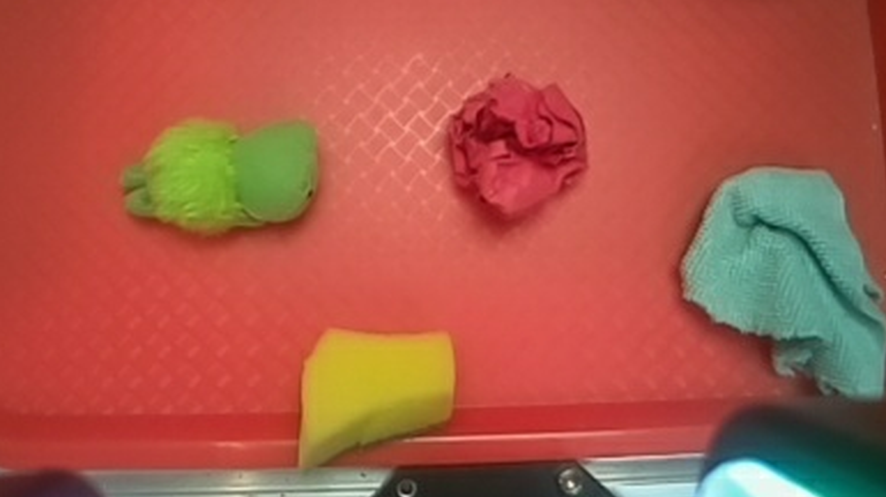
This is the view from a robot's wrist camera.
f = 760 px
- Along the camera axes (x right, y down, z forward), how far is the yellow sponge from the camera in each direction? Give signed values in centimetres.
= (-1.9, 5.0, 27.3)
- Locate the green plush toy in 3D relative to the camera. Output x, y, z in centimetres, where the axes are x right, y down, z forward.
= (-7.4, -2.6, 27.6)
